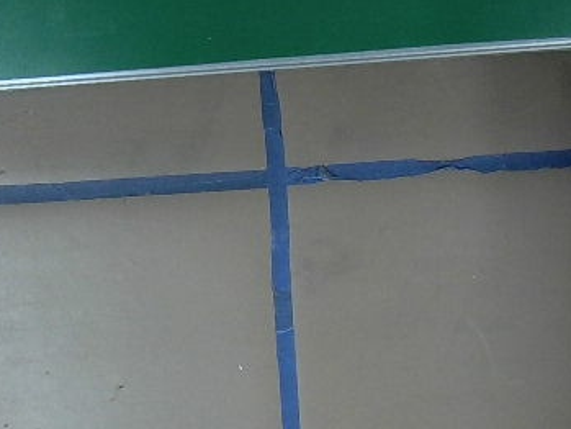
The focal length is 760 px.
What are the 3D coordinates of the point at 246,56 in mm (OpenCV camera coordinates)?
(-17, -69, 344)

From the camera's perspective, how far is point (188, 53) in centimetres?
34.4

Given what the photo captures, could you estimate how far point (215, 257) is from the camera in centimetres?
42.0

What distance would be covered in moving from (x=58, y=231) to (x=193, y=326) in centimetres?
9.0

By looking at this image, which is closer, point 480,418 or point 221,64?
point 221,64

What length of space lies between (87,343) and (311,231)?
140 millimetres

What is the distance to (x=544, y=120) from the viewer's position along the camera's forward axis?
0.42 meters

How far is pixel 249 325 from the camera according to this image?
16.65 inches

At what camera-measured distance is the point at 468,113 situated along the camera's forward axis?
1.386 ft

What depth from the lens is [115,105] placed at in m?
0.41

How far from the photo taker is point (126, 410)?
422mm

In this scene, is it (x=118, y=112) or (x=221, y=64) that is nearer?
(x=221, y=64)

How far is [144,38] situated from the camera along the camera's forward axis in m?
0.34

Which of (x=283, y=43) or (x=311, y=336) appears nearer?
(x=283, y=43)

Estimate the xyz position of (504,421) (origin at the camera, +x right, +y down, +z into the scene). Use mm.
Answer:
(126, 119, 431)

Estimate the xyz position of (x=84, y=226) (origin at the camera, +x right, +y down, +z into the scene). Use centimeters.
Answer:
(-11.0, 0.7, 41.7)

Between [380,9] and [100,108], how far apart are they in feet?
0.53

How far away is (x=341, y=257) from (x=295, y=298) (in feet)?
0.11

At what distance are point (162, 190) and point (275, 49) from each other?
113 mm

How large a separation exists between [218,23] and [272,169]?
3.86 inches

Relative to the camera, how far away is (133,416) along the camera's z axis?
1.385 feet
